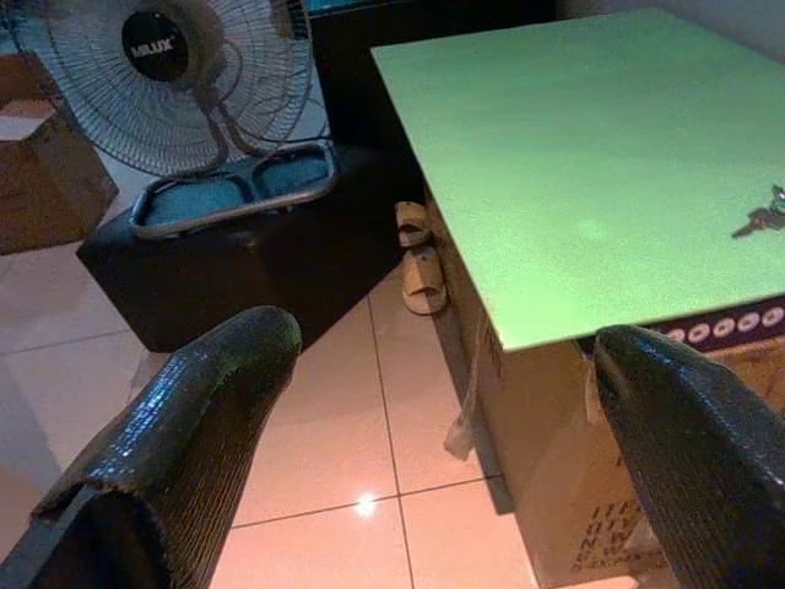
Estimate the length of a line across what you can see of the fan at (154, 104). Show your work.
Physical span ≈ 38.7 cm
Endpoints: (69, 120), (310, 76)
Span in pixels = √((310 − 69)² + (120 − 76)²) = 245 px
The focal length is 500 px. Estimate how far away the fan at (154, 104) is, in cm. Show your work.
Distance = focal length × physical span / span in pixels = 500 × 38.7 / 245 = 79.0 cm
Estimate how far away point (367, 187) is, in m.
1.01
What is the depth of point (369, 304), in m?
1.12
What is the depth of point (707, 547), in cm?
6.6
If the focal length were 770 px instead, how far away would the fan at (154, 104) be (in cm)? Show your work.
Distance = focal length × physical span / span in pixels = 770 × 38.7 / 245 = 121.6 cm
